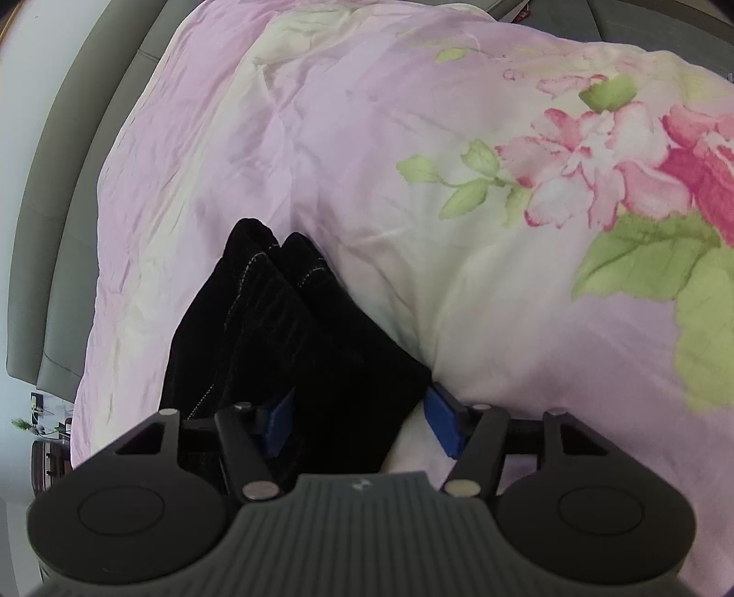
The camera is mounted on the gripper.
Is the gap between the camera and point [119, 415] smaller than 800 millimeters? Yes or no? Yes.
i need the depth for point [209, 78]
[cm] 44.8 centimeters.
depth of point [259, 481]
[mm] 58 millimeters.
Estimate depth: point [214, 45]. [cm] 43.9 centimeters.
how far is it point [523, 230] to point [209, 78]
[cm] 59.9 centimeters.
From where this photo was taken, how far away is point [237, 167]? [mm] 291 millimeters.
